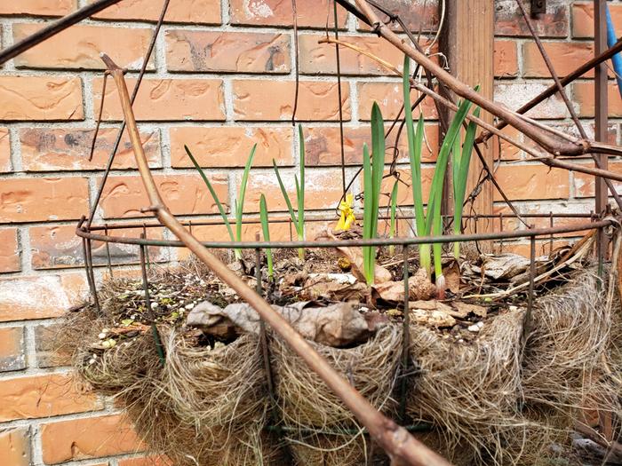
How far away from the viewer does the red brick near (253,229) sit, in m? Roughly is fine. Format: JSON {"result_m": 1.02}
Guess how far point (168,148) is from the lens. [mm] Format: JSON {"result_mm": 982}
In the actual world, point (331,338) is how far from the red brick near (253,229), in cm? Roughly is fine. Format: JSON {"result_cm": 57}
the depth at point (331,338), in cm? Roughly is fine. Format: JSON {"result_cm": 46}
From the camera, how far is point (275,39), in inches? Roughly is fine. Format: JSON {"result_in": 40}
